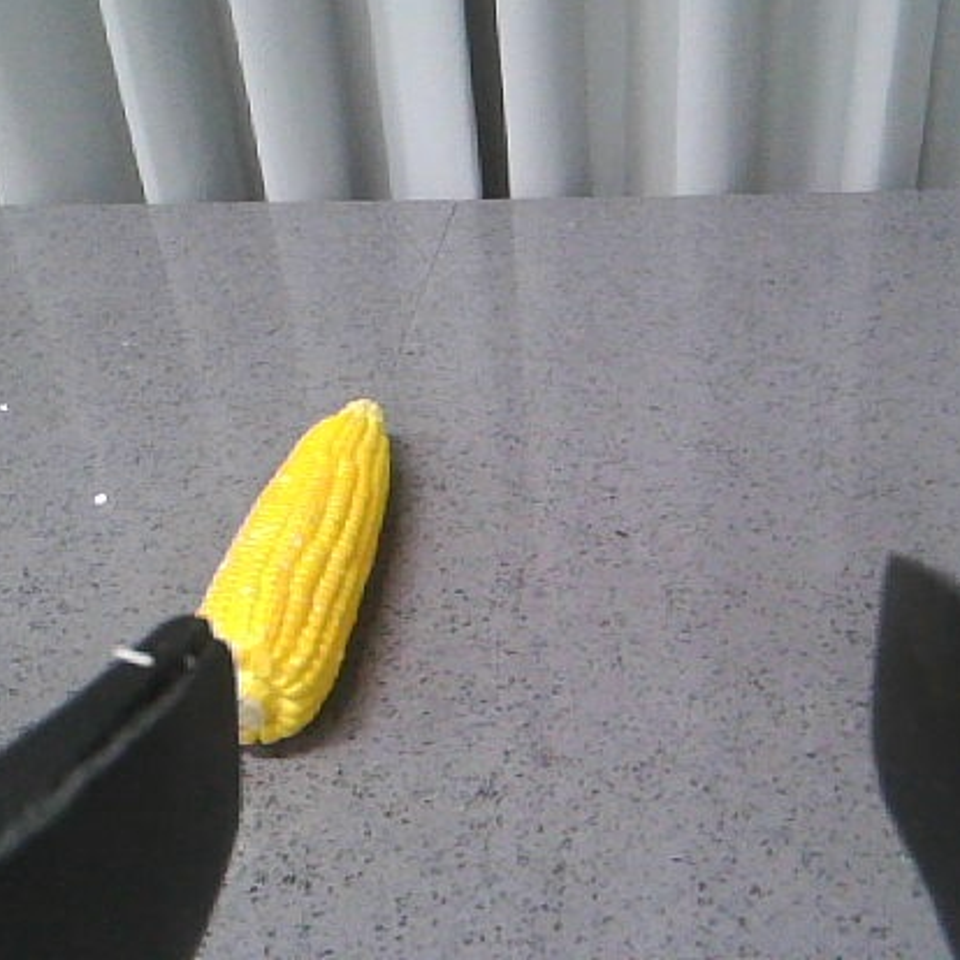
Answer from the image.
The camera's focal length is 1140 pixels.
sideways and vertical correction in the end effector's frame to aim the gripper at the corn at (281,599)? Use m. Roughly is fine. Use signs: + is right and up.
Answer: -0.09, -0.13
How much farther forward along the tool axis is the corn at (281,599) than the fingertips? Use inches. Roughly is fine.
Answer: 9
